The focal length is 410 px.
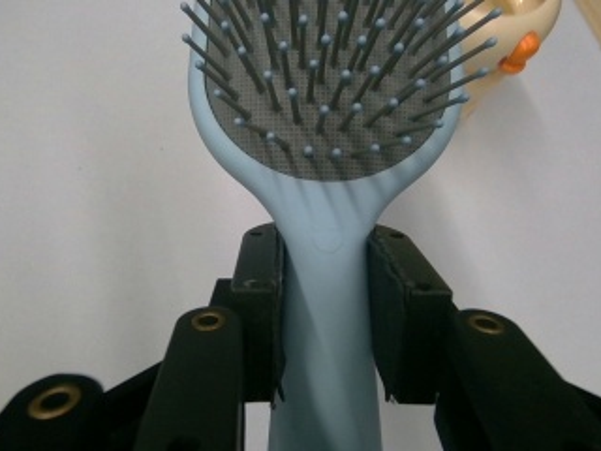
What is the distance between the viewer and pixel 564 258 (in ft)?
0.923

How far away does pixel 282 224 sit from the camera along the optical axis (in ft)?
0.302

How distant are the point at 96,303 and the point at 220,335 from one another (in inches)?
7.44

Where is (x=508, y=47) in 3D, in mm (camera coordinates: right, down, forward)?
(104, -89, 210)

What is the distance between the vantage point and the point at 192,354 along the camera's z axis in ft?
0.195

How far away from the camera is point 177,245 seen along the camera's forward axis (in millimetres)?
239

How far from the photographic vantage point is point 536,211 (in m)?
0.289

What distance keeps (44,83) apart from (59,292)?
13.8 centimetres

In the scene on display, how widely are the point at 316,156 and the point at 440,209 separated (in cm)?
20.4

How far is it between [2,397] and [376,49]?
0.782 feet

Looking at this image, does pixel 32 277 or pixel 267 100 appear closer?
pixel 267 100

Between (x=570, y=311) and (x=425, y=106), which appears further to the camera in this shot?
(x=570, y=311)

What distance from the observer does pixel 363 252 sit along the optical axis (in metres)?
0.093

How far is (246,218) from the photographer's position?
25.1 centimetres

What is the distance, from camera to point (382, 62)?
3.65 inches

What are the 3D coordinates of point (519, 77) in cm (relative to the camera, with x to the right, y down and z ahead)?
(17.0, -11.5, 32.6)

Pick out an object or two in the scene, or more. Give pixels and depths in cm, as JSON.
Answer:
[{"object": "hairbrush", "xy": [325, 273], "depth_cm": 8.9}]

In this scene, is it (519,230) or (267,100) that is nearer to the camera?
(267,100)
